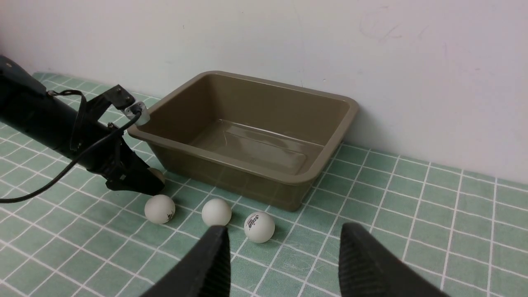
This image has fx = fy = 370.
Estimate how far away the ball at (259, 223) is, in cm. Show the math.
Actual size ≈ 3.9 cm
Edge pixels: (259, 211), (259, 242)
Size in pixels = 242 − 211 = 31 px
Distance from the camera = focal length × actual size ÷ size in pixels = 370 × 3.9 ÷ 31 = 46.5 cm
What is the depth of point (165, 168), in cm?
63.6
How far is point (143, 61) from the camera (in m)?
0.783
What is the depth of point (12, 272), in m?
0.483
